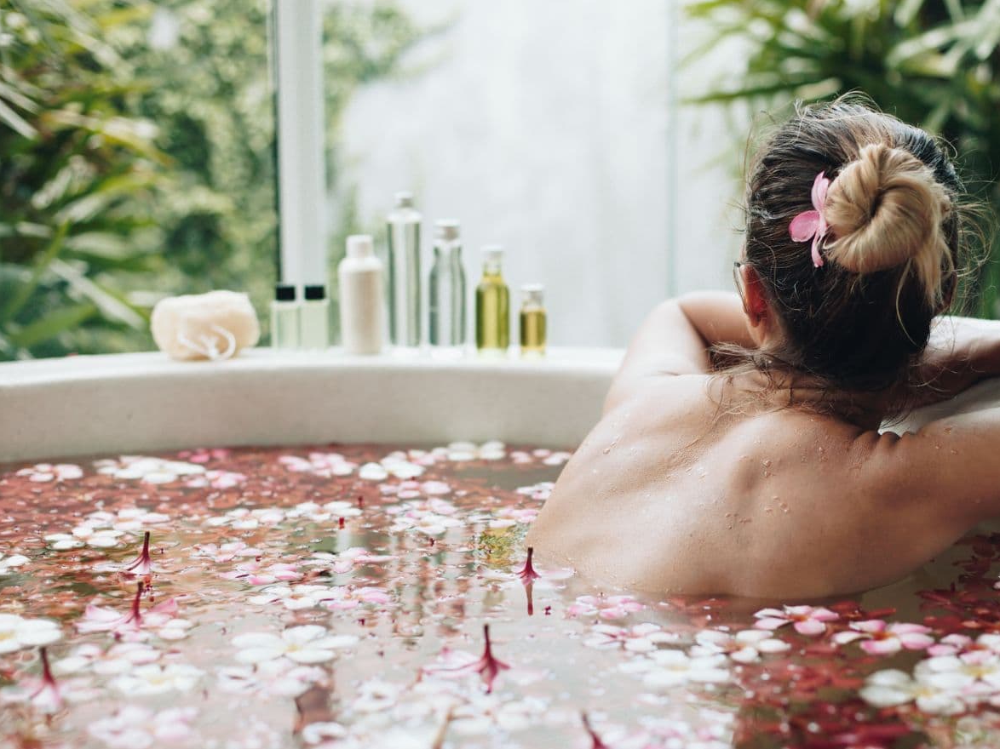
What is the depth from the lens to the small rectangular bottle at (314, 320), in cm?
243.0
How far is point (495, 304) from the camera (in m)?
2.40
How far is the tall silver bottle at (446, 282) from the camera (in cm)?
240.8
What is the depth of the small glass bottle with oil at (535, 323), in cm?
236.3
